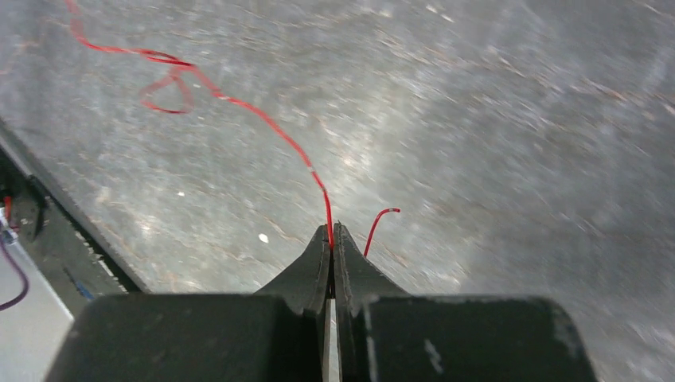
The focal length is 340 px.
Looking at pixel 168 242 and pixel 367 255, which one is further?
pixel 168 242

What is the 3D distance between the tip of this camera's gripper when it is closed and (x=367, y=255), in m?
0.087

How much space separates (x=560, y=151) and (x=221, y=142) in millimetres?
232

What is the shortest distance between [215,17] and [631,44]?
0.848 feet

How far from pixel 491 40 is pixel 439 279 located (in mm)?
137

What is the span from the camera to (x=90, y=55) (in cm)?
34.8

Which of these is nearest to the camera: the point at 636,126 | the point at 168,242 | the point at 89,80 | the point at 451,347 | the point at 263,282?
the point at 451,347

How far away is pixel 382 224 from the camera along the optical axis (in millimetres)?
221

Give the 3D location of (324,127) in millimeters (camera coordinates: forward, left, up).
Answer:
(231, 8, 43)

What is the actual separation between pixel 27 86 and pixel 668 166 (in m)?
0.605

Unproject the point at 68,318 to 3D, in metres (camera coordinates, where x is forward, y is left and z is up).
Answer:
(0.452, 0.354, -0.169)

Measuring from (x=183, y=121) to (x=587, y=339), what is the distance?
12.55 inches

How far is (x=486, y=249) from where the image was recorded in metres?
0.193

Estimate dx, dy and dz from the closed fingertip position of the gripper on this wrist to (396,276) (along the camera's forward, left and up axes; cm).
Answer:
(7.2, -4.1, -3.7)

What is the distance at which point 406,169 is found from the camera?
0.684 feet

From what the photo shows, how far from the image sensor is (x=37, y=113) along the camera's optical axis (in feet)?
1.377

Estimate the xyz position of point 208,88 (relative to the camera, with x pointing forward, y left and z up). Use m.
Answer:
(0.276, 0.102, 0.083)

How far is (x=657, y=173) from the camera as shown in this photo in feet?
0.504

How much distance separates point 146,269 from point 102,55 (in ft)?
0.721

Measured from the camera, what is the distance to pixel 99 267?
1.310 feet

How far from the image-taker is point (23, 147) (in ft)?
1.490

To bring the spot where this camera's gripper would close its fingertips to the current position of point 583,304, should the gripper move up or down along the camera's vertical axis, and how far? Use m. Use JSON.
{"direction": "down", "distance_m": 0.040}

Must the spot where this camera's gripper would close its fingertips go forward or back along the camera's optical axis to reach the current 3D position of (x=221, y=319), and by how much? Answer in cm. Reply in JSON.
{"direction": "back", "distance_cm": 11.7}

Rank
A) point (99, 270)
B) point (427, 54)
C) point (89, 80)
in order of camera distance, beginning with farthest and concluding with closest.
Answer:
point (99, 270), point (89, 80), point (427, 54)

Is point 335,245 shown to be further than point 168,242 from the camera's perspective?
No

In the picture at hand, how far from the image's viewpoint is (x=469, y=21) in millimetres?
180

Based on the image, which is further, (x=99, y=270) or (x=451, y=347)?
(x=99, y=270)
